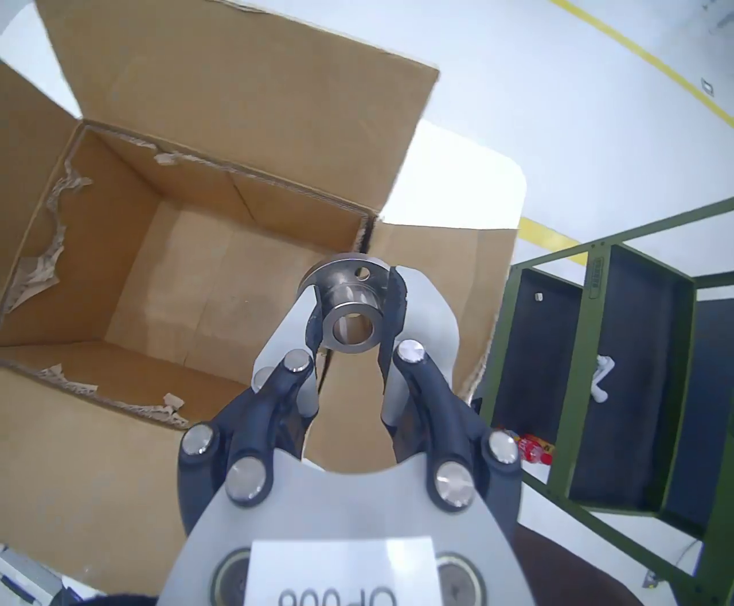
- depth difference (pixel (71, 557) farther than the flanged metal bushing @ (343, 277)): 4 cm
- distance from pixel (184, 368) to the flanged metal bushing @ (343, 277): 34 cm
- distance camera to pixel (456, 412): 7 cm
